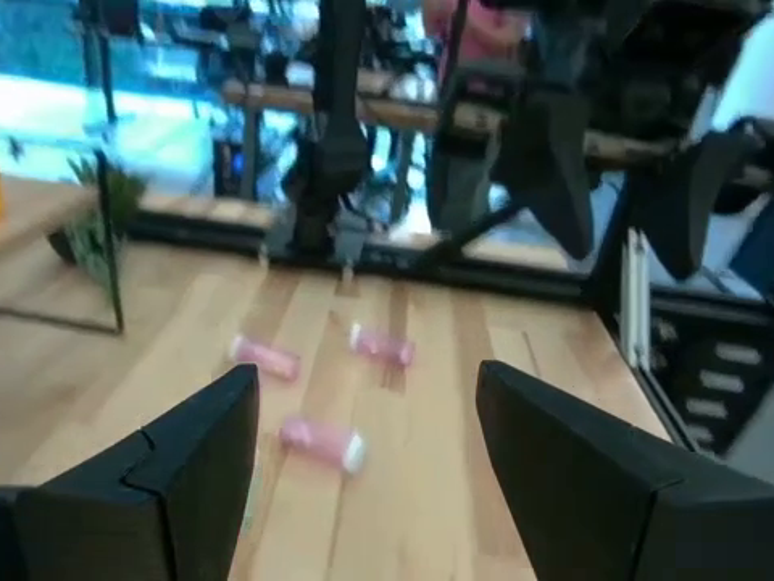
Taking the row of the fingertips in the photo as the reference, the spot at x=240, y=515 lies below it.
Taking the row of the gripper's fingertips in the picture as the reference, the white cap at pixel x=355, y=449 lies below it.
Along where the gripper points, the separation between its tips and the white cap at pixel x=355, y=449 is 0.219 m.
